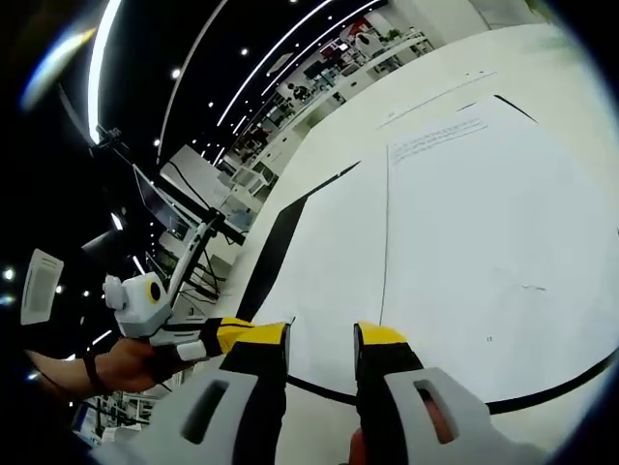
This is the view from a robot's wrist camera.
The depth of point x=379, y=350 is 8.0 centimeters.
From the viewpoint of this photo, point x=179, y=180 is 362.4 centimeters away.
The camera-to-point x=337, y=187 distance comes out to 31.7 centimeters.
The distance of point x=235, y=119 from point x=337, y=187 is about 575.5 centimeters.
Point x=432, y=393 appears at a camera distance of 4.6 centimeters.
